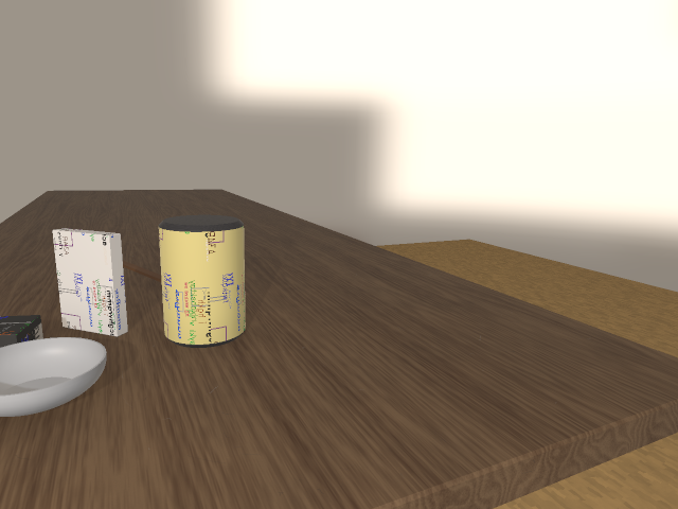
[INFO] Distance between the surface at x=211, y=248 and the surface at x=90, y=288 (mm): 132
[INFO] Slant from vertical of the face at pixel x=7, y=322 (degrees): 90
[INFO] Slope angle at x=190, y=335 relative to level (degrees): 90
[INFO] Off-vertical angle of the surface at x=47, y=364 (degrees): 50
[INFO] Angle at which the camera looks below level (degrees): 12
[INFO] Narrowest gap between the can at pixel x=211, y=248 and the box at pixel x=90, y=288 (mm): 37
